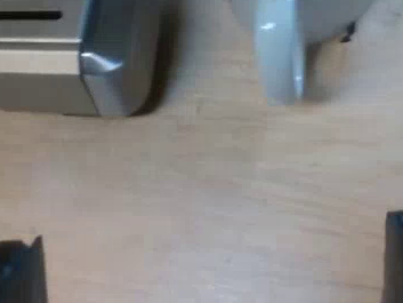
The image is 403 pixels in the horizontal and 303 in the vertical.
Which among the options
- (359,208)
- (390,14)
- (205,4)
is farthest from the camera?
(205,4)

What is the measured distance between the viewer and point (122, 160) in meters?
0.37

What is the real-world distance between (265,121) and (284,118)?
1.0 centimetres

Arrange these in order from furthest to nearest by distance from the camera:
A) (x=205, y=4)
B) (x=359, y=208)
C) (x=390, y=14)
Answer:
(x=205, y=4) > (x=390, y=14) > (x=359, y=208)

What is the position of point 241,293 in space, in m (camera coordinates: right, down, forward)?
(0.019, 0.068, 0.340)

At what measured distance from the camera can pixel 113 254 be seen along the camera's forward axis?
0.36 metres

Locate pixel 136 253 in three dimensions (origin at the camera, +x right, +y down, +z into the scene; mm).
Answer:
(-33, 52, 357)

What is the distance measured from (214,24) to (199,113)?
0.05 m

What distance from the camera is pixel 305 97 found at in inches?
14.10

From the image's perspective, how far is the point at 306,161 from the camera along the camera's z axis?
34.9cm

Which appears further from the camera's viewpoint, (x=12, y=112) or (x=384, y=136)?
(x=12, y=112)

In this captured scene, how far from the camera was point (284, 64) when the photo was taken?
295 millimetres

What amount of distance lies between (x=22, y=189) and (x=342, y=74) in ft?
0.59

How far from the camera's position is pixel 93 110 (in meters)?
0.36

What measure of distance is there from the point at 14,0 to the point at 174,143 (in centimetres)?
10.9

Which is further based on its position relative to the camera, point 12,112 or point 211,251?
point 12,112

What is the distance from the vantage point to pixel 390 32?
0.36 m

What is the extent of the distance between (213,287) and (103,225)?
0.07 meters

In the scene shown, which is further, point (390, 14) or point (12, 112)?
point (12, 112)

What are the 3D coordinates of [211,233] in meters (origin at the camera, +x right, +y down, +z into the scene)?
(0.005, 0.041, 0.351)

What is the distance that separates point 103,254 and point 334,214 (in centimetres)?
11.8

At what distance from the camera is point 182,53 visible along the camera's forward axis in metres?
0.38

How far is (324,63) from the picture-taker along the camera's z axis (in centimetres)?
36.0
